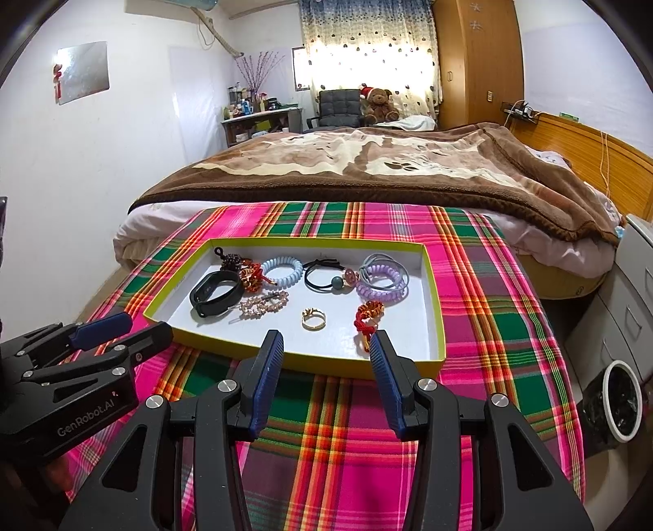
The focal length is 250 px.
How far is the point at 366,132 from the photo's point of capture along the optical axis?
5.037ft

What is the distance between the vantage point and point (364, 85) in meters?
2.018

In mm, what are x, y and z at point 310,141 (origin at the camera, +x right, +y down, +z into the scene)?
(-82, -757, 1293)

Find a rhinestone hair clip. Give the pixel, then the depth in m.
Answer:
(263, 304), 0.250 m

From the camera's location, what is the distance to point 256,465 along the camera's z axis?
0.131 metres

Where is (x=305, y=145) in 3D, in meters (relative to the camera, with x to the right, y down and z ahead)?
(-0.102, -0.681, 1.203)

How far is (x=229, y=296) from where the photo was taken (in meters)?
0.245

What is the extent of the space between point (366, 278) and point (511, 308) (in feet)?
0.547

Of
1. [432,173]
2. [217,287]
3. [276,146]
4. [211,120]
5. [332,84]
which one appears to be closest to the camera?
[217,287]

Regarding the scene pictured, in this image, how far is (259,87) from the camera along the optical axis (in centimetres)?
211.4

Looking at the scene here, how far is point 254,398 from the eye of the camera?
70mm

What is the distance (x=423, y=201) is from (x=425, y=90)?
229.0 cm

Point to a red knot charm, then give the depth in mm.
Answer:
(367, 317), 217 mm

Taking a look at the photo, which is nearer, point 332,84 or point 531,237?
point 531,237

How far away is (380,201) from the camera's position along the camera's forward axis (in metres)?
0.533

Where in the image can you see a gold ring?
(313,319)

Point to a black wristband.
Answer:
(216, 293)

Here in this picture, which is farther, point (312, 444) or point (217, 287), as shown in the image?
point (217, 287)

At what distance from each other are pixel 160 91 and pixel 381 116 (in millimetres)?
1975

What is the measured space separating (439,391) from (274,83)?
2973 millimetres

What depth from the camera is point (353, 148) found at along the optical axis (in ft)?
3.590

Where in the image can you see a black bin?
[616,402]

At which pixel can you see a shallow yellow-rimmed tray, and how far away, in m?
(437, 319), 0.188 m
